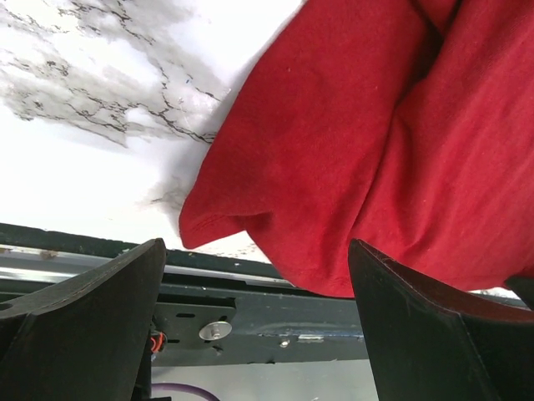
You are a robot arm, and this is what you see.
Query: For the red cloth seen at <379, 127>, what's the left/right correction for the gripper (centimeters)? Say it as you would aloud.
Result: right: eight centimetres
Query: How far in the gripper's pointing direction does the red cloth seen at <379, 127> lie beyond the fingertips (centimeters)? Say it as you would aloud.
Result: nine centimetres
